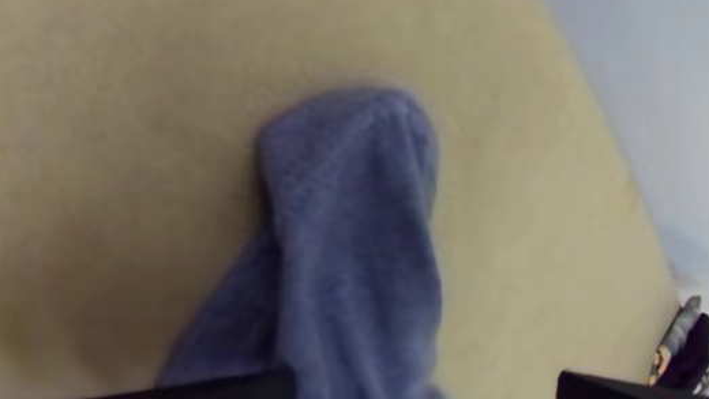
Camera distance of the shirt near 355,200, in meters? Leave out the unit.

0.13

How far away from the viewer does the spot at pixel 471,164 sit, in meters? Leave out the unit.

0.19

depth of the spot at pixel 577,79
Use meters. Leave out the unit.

0.24

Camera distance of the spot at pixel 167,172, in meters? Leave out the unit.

0.11

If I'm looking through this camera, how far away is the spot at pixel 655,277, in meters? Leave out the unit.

0.43

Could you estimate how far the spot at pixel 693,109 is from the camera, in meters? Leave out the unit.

0.33

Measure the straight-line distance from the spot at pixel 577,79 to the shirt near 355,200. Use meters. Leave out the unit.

0.18

